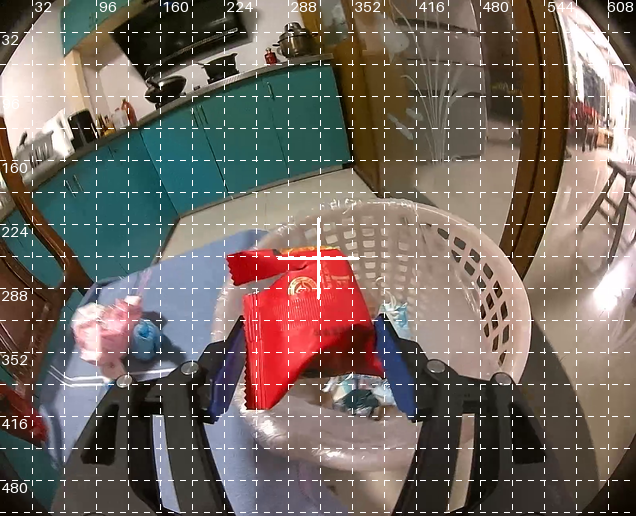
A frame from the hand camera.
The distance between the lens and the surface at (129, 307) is 21.9 centimetres.
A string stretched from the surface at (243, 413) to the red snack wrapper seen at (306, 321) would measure 9.2 centimetres.
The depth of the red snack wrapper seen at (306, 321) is 10.2 centimetres.
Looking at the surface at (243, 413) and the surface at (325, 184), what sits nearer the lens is the surface at (243, 413).
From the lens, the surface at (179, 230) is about 143.5 centimetres away.
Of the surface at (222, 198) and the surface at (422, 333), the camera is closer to the surface at (422, 333).
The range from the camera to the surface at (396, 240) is 30.0 centimetres.
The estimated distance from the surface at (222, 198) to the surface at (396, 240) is 148.2 centimetres.
